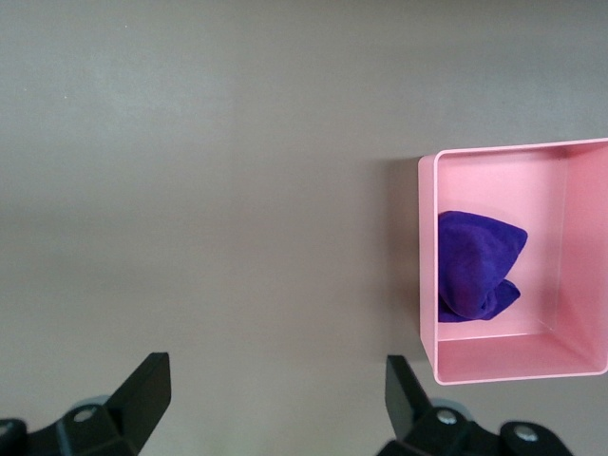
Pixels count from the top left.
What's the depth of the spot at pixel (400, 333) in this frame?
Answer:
0.602 metres
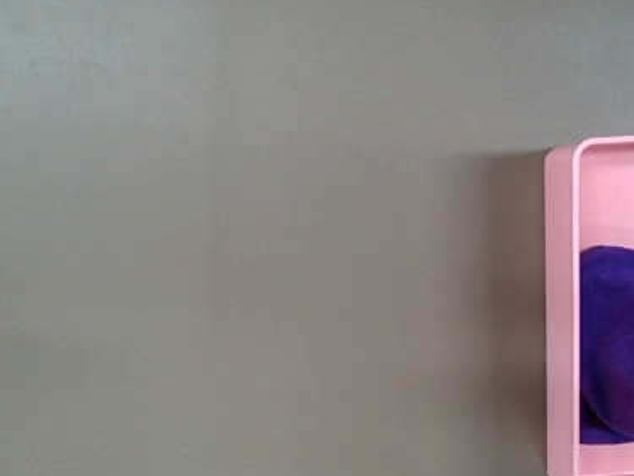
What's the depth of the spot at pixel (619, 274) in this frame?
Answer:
0.539 metres
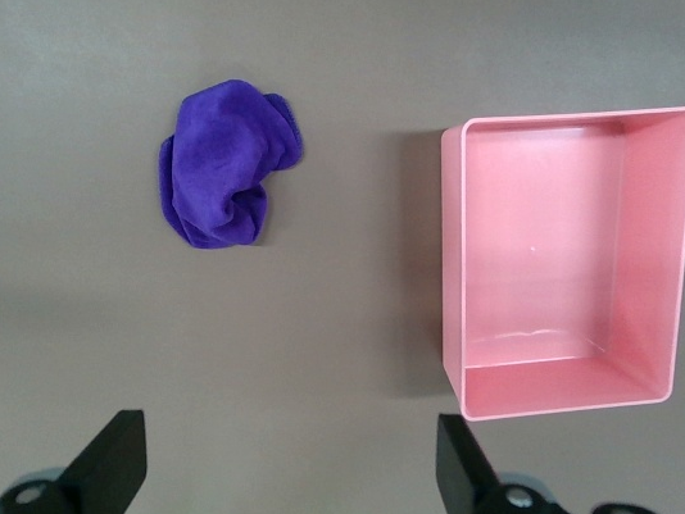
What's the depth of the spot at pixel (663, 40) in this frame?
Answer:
0.568 metres
